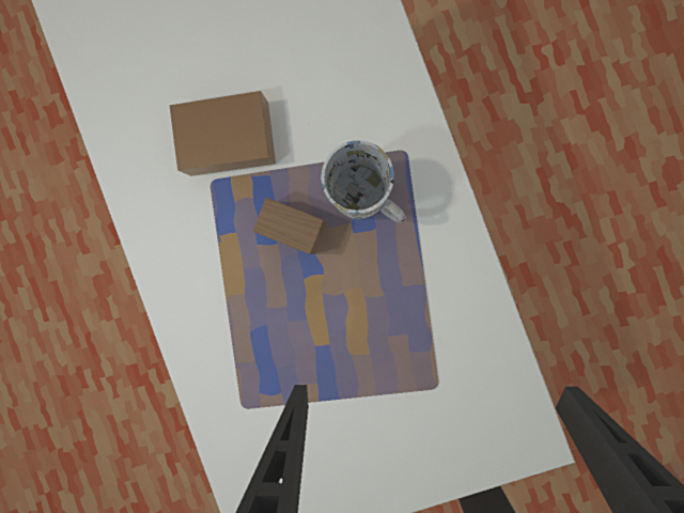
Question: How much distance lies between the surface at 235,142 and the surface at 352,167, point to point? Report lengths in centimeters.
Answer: About 16.2 cm.

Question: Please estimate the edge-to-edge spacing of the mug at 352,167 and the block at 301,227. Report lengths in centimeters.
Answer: About 2.3 cm.

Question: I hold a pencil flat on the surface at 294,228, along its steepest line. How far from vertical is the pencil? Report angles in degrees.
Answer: About 90 degrees.

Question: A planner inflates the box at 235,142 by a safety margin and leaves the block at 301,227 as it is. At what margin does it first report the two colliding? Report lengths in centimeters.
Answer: About 5.5 cm.

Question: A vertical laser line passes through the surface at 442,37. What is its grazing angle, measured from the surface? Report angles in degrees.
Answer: About 90 degrees.

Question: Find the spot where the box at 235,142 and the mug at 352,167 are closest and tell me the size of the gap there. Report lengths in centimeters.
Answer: About 8.9 cm.

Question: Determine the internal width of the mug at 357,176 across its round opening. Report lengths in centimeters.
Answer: About 7.5 cm.

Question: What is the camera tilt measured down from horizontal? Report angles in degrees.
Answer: About 86 degrees.

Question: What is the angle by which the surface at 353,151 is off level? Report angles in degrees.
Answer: About 89 degrees.

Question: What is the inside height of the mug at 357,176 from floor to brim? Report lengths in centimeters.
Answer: About 9.9 cm.

